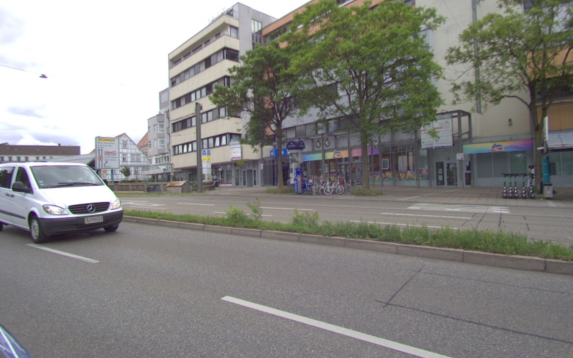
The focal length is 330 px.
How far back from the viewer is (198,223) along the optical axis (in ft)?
29.0

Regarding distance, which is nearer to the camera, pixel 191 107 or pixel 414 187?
pixel 414 187

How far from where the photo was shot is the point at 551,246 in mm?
5241

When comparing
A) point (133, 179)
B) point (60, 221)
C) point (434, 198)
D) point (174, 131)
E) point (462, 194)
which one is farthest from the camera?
point (133, 179)

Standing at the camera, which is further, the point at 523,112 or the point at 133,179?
the point at 133,179

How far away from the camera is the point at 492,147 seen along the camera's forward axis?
24877 mm

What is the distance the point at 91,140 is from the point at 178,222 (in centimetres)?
2637

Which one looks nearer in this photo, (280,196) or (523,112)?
(280,196)

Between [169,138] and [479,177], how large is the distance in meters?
49.6

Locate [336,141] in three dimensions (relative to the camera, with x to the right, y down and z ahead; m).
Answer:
(5.39, -3.94, 36.87)

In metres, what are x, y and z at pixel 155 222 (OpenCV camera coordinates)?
(-3.81, 1.23, 9.56)

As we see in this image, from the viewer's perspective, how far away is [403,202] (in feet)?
60.9

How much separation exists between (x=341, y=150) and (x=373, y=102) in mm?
12007

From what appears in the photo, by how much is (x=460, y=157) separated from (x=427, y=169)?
469cm

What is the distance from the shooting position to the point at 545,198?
1772 cm

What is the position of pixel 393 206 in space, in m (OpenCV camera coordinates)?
(5.38, 1.36, 17.15)

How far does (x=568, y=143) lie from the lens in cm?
1607

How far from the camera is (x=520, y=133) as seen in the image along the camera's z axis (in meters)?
28.0

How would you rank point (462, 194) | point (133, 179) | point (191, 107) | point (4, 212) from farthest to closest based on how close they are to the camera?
point (133, 179)
point (191, 107)
point (462, 194)
point (4, 212)

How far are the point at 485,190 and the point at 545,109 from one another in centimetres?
768

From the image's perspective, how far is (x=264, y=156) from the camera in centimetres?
4387

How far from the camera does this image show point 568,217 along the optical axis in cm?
1238

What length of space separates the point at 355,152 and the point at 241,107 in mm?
12481
